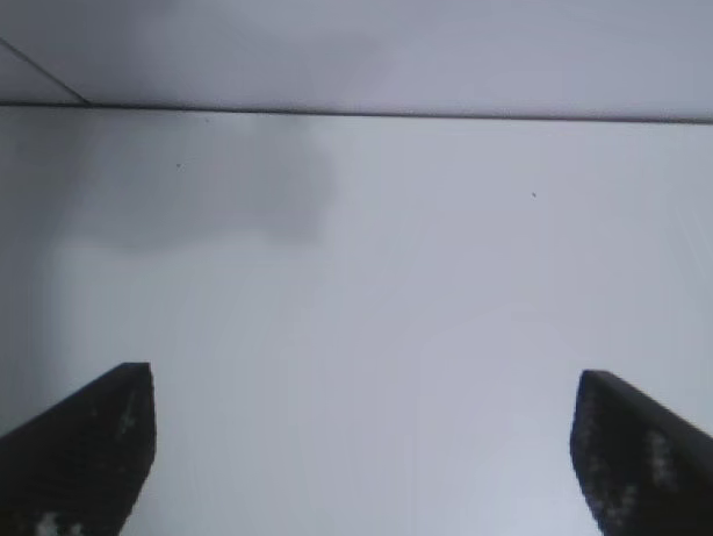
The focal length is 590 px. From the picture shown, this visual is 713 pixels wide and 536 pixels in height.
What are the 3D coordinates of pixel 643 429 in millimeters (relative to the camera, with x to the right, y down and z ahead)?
(46, 26, 96)

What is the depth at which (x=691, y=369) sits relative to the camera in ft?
1.12

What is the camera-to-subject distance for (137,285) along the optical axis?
338mm

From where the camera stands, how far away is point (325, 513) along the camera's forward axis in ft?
1.09

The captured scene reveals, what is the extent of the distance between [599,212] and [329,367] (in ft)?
0.59

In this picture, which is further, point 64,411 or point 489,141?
point 489,141

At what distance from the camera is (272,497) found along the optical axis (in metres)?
0.34

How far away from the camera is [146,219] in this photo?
0.34m

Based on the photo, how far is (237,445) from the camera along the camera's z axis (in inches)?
13.22

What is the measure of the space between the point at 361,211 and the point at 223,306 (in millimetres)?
95

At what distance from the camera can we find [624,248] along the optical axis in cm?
34.7

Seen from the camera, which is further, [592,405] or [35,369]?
[35,369]

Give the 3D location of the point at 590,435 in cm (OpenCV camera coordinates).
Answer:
(4.5, 3.2, 11.5)

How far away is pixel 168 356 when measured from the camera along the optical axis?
13.25 inches

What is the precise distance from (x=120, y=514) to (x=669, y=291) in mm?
328

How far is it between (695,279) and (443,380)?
0.16 metres

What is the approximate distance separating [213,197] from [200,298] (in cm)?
5.8

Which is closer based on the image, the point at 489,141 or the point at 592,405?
the point at 592,405

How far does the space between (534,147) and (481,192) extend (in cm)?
4.1

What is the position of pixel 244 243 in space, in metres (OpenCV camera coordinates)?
(-0.064, -0.014, 0.340)

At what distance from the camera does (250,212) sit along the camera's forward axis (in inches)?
13.40
